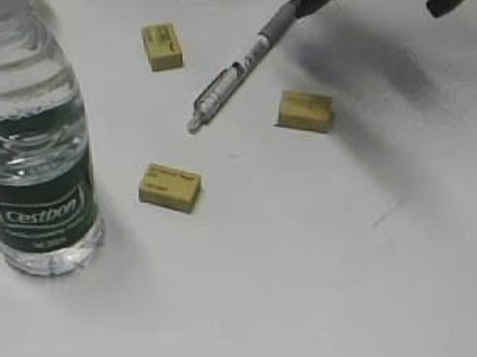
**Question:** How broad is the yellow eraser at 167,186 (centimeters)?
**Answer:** 2.3 centimeters.

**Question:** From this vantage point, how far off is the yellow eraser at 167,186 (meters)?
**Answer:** 0.436 meters.

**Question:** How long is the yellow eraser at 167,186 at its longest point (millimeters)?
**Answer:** 33 millimeters.

